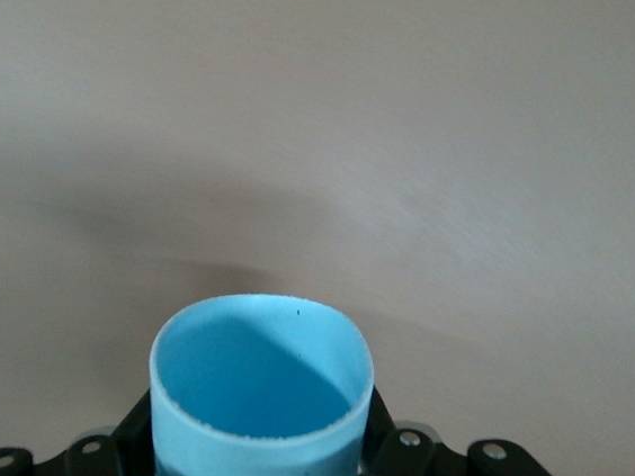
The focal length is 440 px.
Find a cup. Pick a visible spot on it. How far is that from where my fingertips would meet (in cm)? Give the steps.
Where the fingertips would meet: at (262, 394), depth: about 16.4 cm
Cup: at (261, 377), depth: about 17.4 cm
Ahead = object depth - fingertip depth = 17.4 - 16.4 = 1.0 cm
Right of the fingertips: about -0.1 cm
Down from the fingertips: about -0.3 cm
Distance = sqrt(ahead^2 + right^2 + down^2) = sqrt(1.0^2 + (-0.1)^2 + (-0.3)^2) = 1.0 cm
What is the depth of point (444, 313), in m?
0.231
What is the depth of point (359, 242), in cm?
22.7
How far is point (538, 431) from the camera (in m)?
0.236
